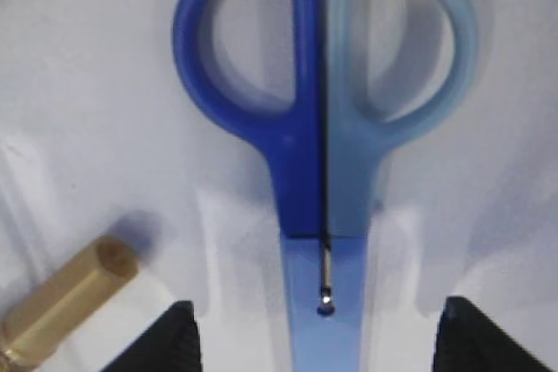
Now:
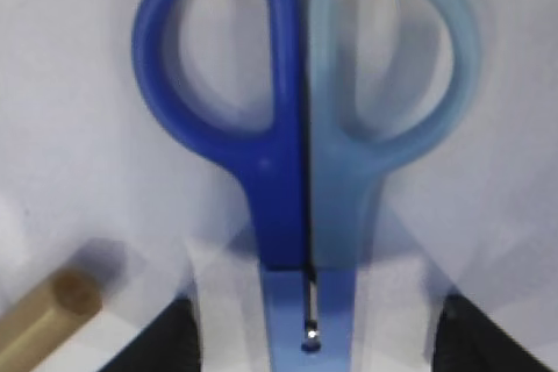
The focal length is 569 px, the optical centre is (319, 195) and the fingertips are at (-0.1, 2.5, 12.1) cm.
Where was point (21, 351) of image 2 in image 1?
[65, 311]
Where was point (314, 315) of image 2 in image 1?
[328, 281]
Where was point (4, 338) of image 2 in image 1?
[50, 298]
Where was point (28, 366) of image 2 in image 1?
[70, 326]
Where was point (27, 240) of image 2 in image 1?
[72, 211]
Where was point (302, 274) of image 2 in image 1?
[319, 242]
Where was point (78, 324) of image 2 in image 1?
[116, 287]
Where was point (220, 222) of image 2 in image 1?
[244, 194]
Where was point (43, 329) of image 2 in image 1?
[86, 289]
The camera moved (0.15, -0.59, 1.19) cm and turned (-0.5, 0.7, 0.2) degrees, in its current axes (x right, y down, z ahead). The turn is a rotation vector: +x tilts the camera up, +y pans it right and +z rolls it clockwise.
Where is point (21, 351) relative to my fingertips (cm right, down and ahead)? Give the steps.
In image 1: (65, 311)
Lens distortion: small
With the camera's turn undone = (65, 311) rotated by (0.5, -0.7, -0.2) degrees = (57, 307)
Parallax in y = 307 - 351 = -44 px
Pixels from centre = 307 - 195 = 112 px
Depth = (focal length · move down - pixels from centre · move ahead) / parallax = (569 · (-0.59) - 112 · 1.19) / (-44) = (-335.71 - 133.28) / (-44) = -468.99 / (-44) = 10.7 cm
Right of the camera = (x - centre x) · depth / focal length = (21 - 319) · 10.7 / 569 = -5.6 cm
Down from the camera = (y - centre y) · depth / focal length = (351 - 195) · 10.7 / 569 = 2.9 cm
Offset = (right, down, depth) - fingertips = (-5.6, 2.9, 10.7) - (-0.1, 2.5, 12.1) = (-5.5, 0.4, -1.4) cm
Would the fingertips close on that exact spot? no
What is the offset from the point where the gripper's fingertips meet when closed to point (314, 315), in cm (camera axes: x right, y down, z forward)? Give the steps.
In image 1: (328, 281)
Lens distortion: small
With the camera's turn undone = (328, 281) rotated by (0.5, -0.7, -0.2) degrees = (321, 276)
Parallax in y = 276 - 315 = -39 px
Pixels from centre = 276 - 195 = 81 px
Depth = (focal length · move down - pixels from centre · move ahead) / parallax = (569 · (-0.59) - 81 · 1.19) / (-39) = (-335.71 - 96.39) / (-39) = -432.1 / (-39) = 11.1 cm
Right of the camera = (x - centre x) · depth / focal length = (314 - 319) · 11.1 / 569 = -0.1 cm
Down from the camera = (y - centre y) · depth / focal length = (315 - 195) · 11.1 / 569 = 2.3 cm
Offset = (right, down, depth) - fingertips = (-0.1, 2.3, 11.1) - (-0.1, 2.5, 12.1) = (0.0, -0.2, -1.0) cm
Would the fingertips close on that exact spot? yes
